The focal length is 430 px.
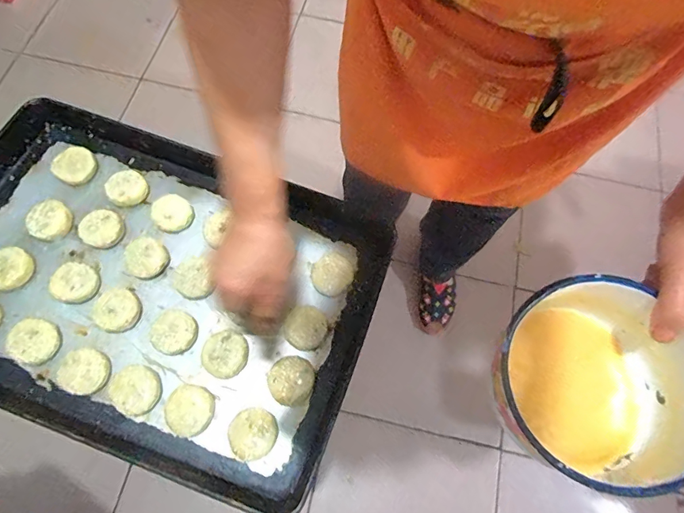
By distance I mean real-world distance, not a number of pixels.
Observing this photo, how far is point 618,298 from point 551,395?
10.2 centimetres

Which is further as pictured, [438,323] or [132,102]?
[132,102]

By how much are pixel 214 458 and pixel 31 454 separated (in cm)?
65.0

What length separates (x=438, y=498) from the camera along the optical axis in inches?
39.22

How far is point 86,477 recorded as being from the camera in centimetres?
91.2

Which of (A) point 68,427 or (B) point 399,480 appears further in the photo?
(B) point 399,480

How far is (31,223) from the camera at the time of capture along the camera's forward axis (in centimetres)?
60.8

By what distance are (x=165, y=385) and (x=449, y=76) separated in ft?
1.659

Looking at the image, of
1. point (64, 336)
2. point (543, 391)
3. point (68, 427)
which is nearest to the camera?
point (543, 391)

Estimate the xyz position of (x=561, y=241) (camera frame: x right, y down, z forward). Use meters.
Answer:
(0.584, -0.041, 1.149)

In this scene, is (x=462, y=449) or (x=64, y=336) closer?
(x=64, y=336)

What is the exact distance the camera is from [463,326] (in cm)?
114.0

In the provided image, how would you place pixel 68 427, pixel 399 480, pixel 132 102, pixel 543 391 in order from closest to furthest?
pixel 543 391, pixel 68 427, pixel 399 480, pixel 132 102

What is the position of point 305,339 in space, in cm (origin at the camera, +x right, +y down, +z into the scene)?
(-4.8, 11.0, 57.6)

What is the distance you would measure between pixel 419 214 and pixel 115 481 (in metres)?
0.910

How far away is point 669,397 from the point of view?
0.355 meters

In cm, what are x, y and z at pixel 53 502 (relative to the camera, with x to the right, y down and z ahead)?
(-58.6, 49.9, 87.7)

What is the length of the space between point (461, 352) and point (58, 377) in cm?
87.0

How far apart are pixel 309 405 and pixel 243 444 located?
0.093 m

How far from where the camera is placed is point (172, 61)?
1.320 metres

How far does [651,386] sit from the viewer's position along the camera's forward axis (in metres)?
0.373

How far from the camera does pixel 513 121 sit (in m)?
0.464

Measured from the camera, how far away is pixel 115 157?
680mm
